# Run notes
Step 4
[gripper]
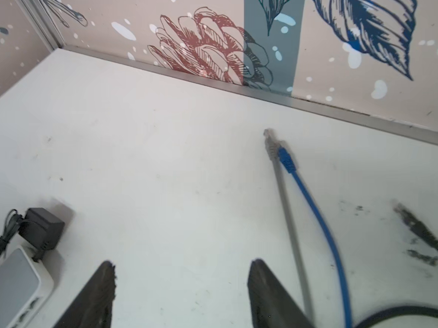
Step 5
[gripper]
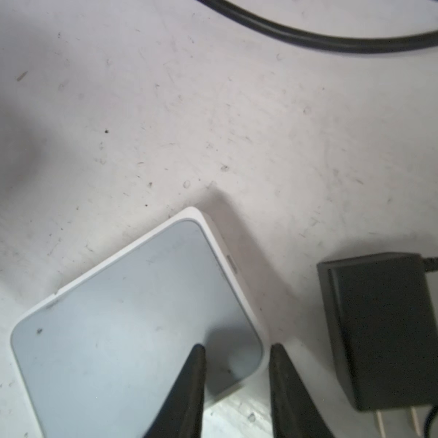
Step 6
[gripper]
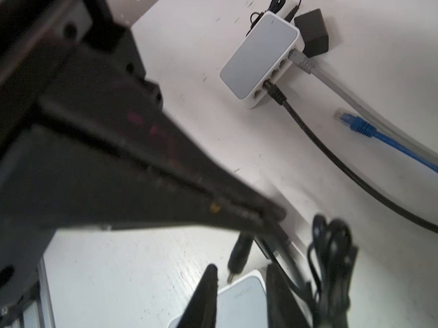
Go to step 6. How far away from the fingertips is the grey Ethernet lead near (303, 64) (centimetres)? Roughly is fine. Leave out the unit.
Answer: 22
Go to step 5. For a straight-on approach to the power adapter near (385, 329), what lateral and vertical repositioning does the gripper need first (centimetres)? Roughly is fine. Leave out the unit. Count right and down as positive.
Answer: +5, -1
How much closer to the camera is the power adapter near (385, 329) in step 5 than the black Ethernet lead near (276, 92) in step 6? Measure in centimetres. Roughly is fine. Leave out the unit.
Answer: 16
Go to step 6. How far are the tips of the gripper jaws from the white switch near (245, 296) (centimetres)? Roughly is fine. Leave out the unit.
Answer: 11
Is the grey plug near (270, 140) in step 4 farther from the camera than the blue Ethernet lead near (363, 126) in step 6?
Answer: Yep.
